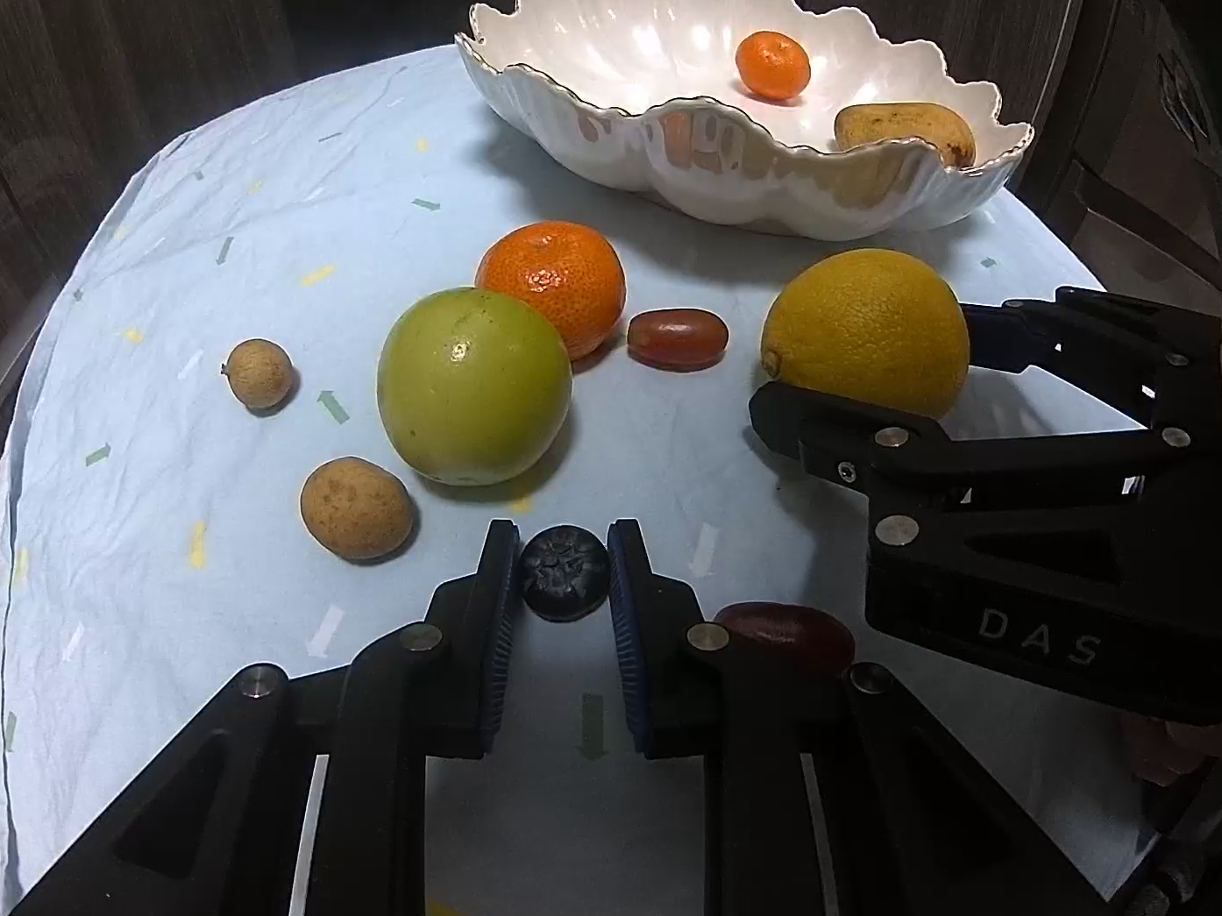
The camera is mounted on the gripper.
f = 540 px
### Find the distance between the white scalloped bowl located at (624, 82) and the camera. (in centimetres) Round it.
29

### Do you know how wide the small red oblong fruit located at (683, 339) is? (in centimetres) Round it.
2

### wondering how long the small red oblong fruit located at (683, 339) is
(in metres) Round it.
0.03

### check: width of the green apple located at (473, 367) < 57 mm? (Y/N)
Y

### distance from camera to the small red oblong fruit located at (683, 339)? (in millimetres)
157

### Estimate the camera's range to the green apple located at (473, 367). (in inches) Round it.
4

